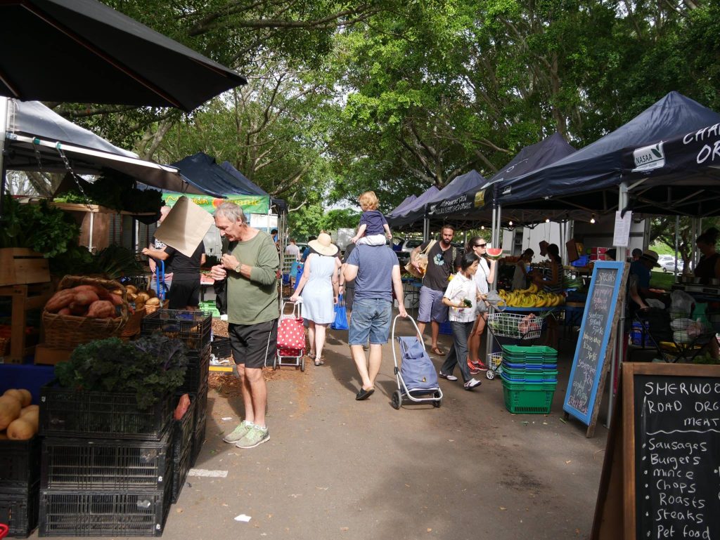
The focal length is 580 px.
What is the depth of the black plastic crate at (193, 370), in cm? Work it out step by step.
Endpoints: (202, 348), (194, 394)
Real span ~ 37.5 cm
Apparent span = sqrt((202 - 194)**2 + (394 - 348)**2) = 47 px
Depth = focal length * real span / apparent span = 580 * 37.5 / 47 = 462.8 cm
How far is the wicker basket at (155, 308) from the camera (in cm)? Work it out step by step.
Endpoints: (144, 308), (167, 304)
Real span ~ 22.9 cm
Apparent span = sqrt((167 - 144)**2 + (308 - 304)**2) = 23 px
Depth = focal length * real span / apparent span = 580 * 22.9 / 23 = 577.5 cm
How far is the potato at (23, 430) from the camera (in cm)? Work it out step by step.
Endpoints: (6, 429), (37, 429)
Real span ~ 18.5 cm
Apparent span = 37 - 6 = 31 px
Depth = focal length * real span / apparent span = 580 * 18.5 / 31 = 346.1 cm
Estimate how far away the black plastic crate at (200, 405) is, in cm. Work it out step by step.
Endpoints: (204, 386), (203, 430)
Real span ~ 37.7 cm
Apparent span = sqrt((204 - 203)**2 + (430 - 386)**2) = 44 px
Depth = focal length * real span / apparent span = 580 * 37.7 / 44 = 497.0 cm
